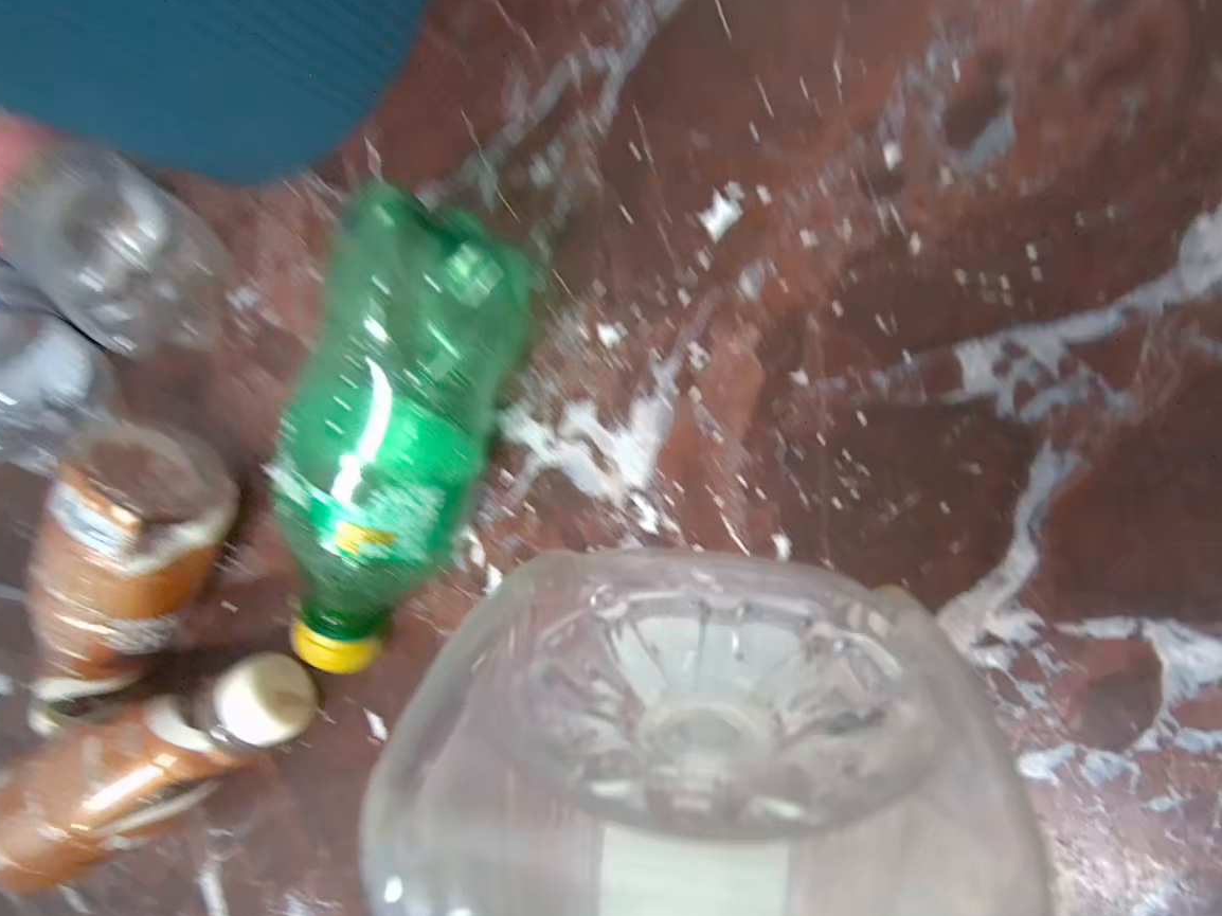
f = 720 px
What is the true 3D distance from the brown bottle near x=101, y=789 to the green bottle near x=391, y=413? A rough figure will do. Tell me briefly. That's roughly 21cm.
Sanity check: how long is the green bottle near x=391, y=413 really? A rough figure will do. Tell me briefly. around 16cm
